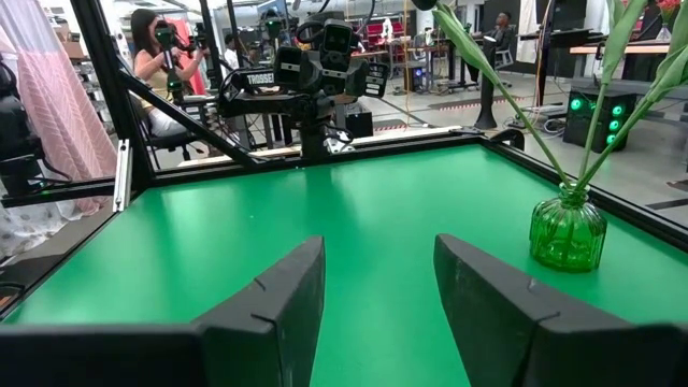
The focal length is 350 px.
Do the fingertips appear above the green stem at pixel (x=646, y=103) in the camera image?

No.

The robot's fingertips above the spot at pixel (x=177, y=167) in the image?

No.

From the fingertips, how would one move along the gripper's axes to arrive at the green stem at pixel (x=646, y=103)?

For the tool tip to get to the green stem at pixel (x=646, y=103), move it 9.7 inches to the right, 0.9 inches up and 8.0 inches forward.

